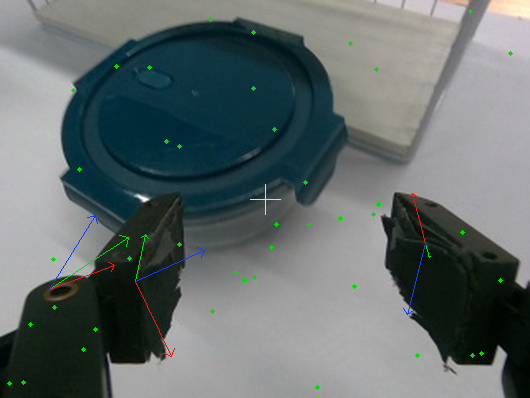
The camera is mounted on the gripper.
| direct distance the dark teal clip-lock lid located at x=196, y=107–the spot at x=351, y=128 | 11.3 cm. |
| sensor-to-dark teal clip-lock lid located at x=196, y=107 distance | 19.2 cm. |
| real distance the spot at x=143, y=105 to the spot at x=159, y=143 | 3.2 cm. |
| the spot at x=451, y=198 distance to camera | 23.0 cm. |
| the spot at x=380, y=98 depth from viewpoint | 26.4 cm. |
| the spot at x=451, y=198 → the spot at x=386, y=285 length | 7.5 cm. |
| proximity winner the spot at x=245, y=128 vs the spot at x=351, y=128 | The spot at x=245, y=128. |
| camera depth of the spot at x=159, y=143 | 17.9 cm. |
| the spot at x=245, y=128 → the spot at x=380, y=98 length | 13.0 cm. |
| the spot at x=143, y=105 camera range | 19.5 cm. |
